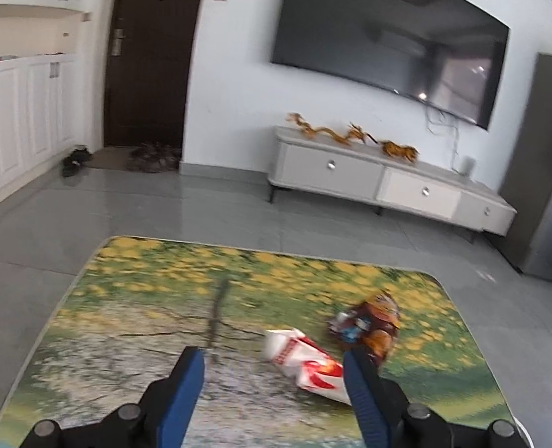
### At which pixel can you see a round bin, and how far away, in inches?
not visible

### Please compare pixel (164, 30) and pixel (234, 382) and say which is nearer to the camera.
pixel (234, 382)

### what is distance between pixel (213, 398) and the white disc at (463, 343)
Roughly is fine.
not in the image

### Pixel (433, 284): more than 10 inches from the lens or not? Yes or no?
yes

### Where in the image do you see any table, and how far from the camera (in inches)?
(128, 335), 12 inches

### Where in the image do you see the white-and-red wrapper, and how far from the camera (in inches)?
(308, 365), 11 inches

